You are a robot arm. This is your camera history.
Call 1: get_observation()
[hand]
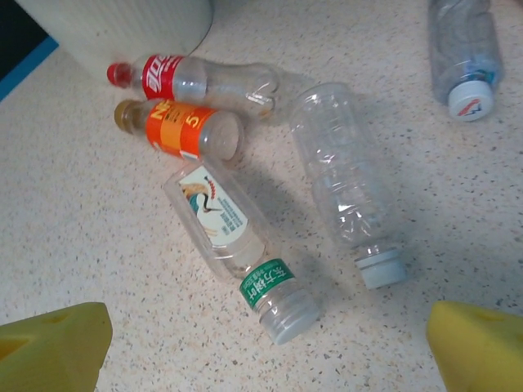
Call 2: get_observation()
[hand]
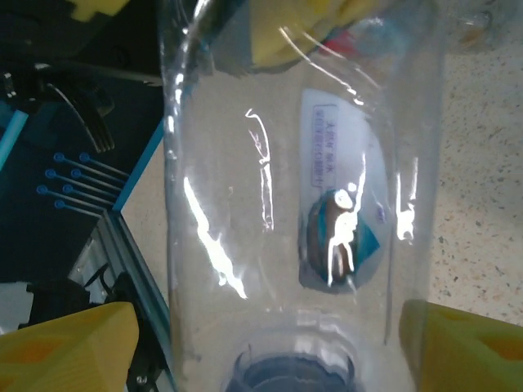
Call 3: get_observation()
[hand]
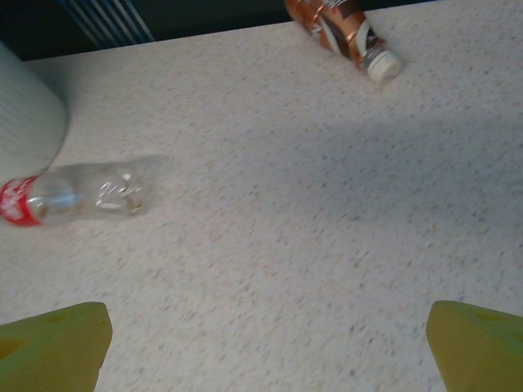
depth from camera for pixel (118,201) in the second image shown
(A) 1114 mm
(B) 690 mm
(B) 690 mm

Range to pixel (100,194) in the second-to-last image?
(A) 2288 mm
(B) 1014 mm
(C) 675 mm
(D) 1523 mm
(C) 675 mm

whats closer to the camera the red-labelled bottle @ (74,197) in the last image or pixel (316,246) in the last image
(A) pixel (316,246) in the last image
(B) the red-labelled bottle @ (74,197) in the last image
(A) pixel (316,246) in the last image

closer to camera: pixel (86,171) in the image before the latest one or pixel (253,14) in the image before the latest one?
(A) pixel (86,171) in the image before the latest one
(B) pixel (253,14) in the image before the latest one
(B) pixel (253,14) in the image before the latest one

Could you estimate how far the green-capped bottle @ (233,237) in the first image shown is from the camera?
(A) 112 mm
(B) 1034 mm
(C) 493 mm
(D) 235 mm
(D) 235 mm

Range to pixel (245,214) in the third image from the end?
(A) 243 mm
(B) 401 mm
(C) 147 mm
(A) 243 mm

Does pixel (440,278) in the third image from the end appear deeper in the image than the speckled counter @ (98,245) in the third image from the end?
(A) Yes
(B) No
(B) No

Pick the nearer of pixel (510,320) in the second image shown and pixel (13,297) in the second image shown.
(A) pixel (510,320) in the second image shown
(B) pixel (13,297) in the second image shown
(A) pixel (510,320) in the second image shown

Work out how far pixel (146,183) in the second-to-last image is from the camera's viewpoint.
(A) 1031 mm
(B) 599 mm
(B) 599 mm

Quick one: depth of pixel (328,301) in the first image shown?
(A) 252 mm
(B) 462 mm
(A) 252 mm

